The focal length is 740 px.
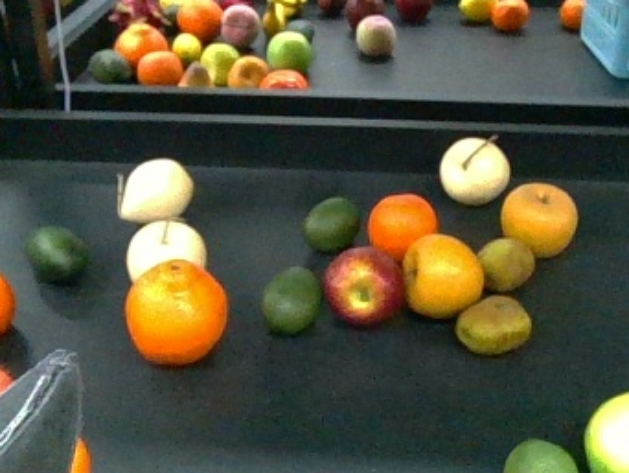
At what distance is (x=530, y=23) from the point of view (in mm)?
1569

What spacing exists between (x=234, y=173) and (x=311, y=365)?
400 mm

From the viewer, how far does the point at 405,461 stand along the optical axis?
0.61m

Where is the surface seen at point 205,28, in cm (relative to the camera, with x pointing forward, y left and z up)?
(146.0, 22.0, 41.8)

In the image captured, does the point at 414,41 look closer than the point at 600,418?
No

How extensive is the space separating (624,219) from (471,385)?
36.6 centimetres

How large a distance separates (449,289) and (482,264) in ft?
0.28

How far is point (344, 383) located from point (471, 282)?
16.7cm

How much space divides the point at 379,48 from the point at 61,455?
1.36 metres

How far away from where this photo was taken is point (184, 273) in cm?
69.1

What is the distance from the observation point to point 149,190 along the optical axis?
0.88 m

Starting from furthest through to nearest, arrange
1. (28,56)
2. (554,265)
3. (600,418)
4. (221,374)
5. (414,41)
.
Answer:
1. (414,41)
2. (28,56)
3. (554,265)
4. (221,374)
5. (600,418)

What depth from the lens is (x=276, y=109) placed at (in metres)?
1.10

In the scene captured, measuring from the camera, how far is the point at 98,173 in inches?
40.80

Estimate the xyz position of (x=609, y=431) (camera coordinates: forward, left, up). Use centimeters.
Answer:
(55.6, -22.3, -14.7)

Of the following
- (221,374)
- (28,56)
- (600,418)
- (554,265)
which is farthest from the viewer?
(28,56)

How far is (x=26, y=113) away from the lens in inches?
41.86

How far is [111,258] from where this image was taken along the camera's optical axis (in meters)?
0.86

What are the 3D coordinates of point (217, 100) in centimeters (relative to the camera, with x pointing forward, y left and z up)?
(110.4, 14.6, 20.6)

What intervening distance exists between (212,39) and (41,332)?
877mm

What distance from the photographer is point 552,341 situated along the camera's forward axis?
0.72m

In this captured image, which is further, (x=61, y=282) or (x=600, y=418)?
(x=61, y=282)

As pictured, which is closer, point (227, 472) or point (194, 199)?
point (227, 472)
